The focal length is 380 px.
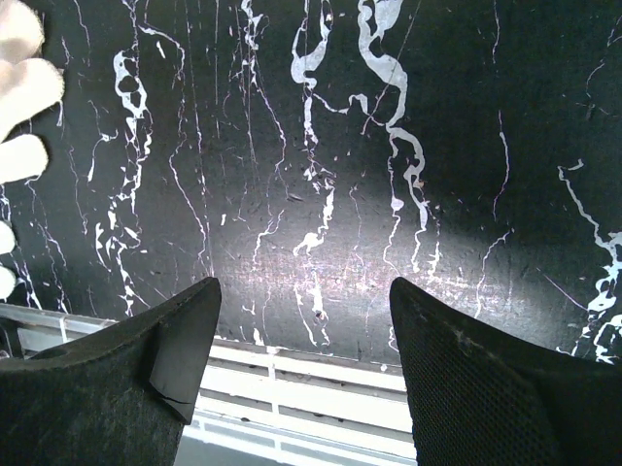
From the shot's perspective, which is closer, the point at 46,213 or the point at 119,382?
the point at 119,382

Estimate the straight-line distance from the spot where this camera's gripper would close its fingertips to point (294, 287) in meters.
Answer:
0.100

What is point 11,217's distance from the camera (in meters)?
0.330

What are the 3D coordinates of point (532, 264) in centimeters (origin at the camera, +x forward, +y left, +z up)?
(19.6, -11.4, -1.4)

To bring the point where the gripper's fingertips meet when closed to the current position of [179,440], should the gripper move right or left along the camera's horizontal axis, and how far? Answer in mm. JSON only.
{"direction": "left", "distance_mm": 34}

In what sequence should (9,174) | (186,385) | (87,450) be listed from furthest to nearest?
(9,174), (186,385), (87,450)

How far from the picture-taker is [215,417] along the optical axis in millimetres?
299

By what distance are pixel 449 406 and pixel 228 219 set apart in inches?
7.63

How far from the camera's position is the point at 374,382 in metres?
0.246

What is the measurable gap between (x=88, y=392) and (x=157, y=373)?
28mm

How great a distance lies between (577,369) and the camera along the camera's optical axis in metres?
0.062

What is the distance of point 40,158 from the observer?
294mm

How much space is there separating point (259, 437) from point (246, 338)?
82mm

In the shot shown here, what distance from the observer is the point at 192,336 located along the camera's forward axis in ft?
0.375

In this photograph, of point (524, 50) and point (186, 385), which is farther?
point (524, 50)

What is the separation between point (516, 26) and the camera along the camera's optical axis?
17.4 centimetres

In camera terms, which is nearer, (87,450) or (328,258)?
(87,450)

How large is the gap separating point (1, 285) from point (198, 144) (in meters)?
0.251

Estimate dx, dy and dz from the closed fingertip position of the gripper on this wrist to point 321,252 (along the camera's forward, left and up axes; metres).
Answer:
(0.087, -0.008, 0.010)

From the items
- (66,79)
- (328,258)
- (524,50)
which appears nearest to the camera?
(524,50)

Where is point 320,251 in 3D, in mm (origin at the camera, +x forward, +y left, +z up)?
(236, -5, -9)

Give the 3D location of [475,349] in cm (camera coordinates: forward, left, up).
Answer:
(7.9, -3.4, -2.3)

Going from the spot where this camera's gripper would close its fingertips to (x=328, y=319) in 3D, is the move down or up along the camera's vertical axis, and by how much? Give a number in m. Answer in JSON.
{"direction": "down", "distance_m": 0.034}

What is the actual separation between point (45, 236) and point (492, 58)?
1.159 ft

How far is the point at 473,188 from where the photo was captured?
0.197 meters

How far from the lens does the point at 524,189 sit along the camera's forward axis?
0.189 metres

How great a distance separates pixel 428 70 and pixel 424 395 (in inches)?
6.16
